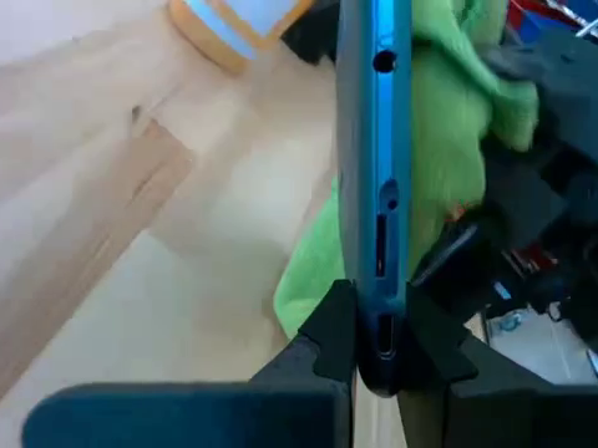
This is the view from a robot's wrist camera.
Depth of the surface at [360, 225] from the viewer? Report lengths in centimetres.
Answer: 8.0 centimetres.
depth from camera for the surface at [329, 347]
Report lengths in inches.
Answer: 2.6 inches.
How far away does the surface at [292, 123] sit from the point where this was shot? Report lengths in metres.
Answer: 0.387 metres.
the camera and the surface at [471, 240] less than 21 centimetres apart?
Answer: Yes.
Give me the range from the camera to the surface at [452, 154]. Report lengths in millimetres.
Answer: 107 millimetres.
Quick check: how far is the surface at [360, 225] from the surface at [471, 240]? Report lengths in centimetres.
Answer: 10.6 centimetres.
